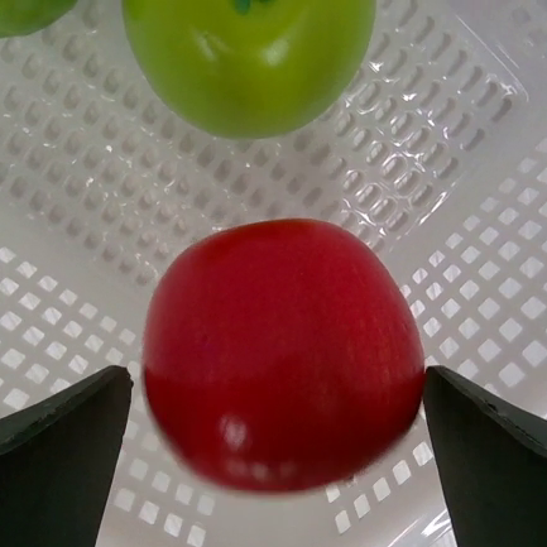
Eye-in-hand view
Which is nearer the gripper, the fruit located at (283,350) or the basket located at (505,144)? fruit
